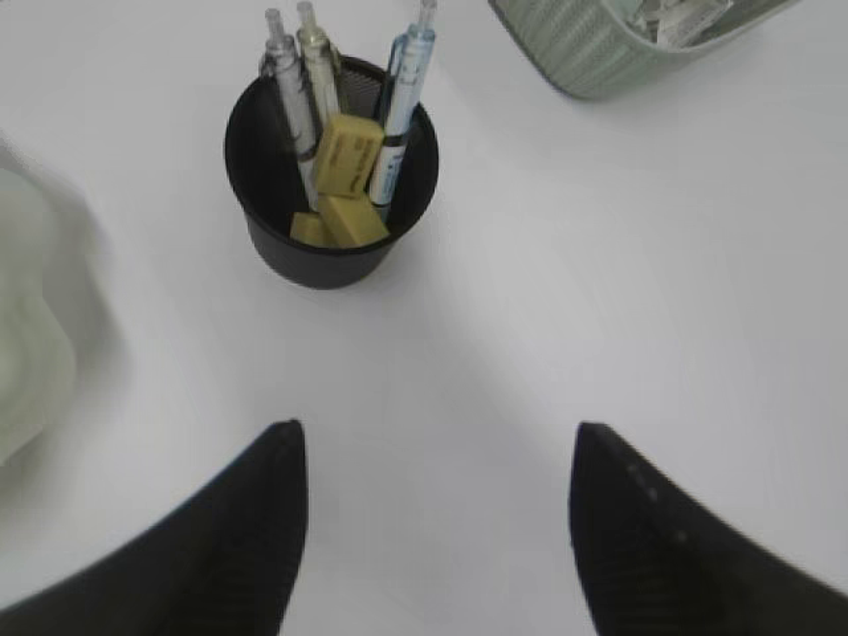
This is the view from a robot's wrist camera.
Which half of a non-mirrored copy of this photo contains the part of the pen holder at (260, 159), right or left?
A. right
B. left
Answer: B.
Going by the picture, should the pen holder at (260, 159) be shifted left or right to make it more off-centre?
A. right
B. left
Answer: B.
